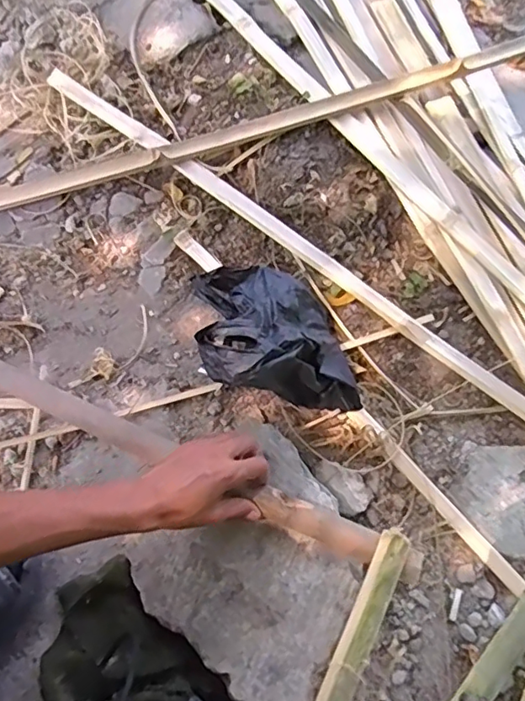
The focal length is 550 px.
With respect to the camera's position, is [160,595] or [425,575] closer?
[160,595]

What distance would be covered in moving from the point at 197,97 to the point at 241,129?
0.368ft

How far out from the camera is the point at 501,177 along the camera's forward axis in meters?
0.844

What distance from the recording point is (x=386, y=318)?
2.568ft

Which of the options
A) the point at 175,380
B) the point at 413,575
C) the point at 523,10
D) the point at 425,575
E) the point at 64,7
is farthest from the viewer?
the point at 523,10

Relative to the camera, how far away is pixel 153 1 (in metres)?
0.910

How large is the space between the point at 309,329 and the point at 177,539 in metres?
0.318

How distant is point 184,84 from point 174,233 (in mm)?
270

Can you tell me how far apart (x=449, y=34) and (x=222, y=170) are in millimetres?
531

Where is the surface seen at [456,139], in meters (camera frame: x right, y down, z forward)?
(0.289, -0.316, 0.832)

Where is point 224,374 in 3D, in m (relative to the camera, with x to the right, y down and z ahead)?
(-0.043, 0.027, 0.611)

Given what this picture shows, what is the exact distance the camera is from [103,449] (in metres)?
0.731

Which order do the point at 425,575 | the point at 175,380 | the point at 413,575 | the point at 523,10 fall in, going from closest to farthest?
the point at 413,575 → the point at 425,575 → the point at 175,380 → the point at 523,10

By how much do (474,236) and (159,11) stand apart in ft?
2.074

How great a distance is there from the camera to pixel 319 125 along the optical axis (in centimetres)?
84.9

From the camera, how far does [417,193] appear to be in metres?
0.799

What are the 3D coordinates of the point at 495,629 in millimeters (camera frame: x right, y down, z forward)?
(277, 331, 658)

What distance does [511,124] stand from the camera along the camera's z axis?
933 mm

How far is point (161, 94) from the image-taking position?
89.7 centimetres

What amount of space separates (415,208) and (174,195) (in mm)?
359

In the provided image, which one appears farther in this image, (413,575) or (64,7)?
(64,7)

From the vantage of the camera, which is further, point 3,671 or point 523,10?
point 523,10

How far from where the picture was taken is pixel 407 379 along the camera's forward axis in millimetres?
780
